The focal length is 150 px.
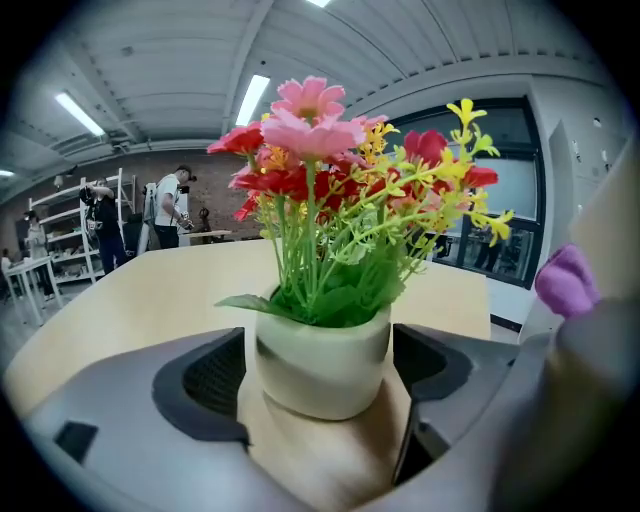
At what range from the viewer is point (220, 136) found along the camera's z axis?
2497 mm
